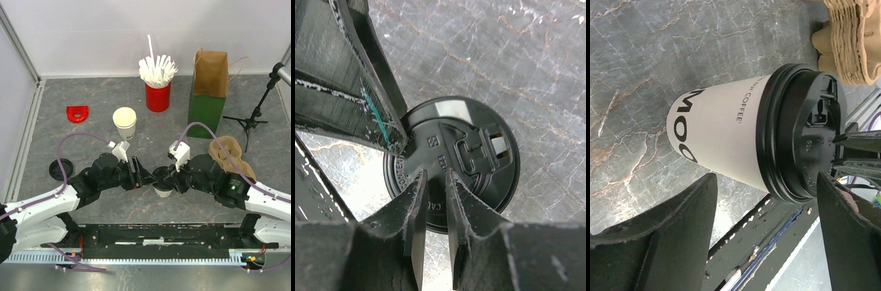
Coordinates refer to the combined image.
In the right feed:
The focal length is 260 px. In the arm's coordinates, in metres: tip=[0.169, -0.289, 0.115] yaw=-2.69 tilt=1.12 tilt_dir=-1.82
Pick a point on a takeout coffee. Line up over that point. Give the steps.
Takeout coffee: at (720, 136)
Where the gripper would land: (765, 179)
Offset right in the picture: about -0.003 m
Offset up in the picture: about 0.023 m
Picture right, in the arm's axes = (cos(yaw), sin(yaw)) = (cos(-2.69), sin(-2.69)) = (-0.900, -0.436)
Picture up, in the arm's axes = (-sin(yaw), cos(yaw)) = (0.436, -0.900)
Move = offset right * picture right + offset up * picture up = -0.003 * (-0.900, -0.436) + 0.023 * (0.436, -0.900) = (0.013, -0.019) m
New position = tip + move = (0.169, -0.289) + (0.013, -0.019) = (0.182, -0.308) m
Length of the move = sqrt(0.013^2 + (-0.019)^2) = 0.023 m
Already lined up (within 0.02 m)? 0.023 >= 0.02, so no
